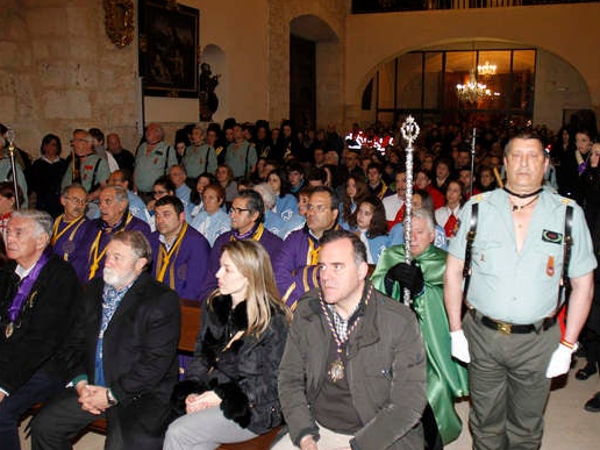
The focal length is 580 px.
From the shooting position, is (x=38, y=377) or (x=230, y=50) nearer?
(x=38, y=377)

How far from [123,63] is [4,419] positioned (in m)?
7.89

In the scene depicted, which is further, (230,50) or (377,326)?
(230,50)

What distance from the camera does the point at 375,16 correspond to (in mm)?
18412

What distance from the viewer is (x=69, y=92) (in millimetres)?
9590

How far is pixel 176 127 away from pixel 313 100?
26.5ft

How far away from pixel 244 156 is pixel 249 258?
26.3 ft

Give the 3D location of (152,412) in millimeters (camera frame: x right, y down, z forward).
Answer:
(-768, 983, 3072)

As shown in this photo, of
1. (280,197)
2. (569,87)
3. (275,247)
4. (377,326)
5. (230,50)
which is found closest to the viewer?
(377,326)

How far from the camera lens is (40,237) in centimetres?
363

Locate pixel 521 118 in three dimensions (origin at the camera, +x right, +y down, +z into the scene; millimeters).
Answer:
(8643, -4171, 22226)

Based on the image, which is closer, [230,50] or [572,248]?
[572,248]

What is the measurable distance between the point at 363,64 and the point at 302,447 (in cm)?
1731

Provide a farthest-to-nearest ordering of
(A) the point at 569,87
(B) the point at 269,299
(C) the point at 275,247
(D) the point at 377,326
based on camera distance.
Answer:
(A) the point at 569,87, (C) the point at 275,247, (B) the point at 269,299, (D) the point at 377,326

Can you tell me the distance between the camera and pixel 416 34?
17826mm

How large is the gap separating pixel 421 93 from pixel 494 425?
22.1 metres

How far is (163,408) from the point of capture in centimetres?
311

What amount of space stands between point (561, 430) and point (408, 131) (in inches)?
93.5

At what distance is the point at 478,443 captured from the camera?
3011 mm

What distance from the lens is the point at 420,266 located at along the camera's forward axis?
11.5 ft

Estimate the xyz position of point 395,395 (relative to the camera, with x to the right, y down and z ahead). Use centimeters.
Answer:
(42, 75, 251)

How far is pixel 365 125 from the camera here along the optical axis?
67.2ft

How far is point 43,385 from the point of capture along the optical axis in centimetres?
353
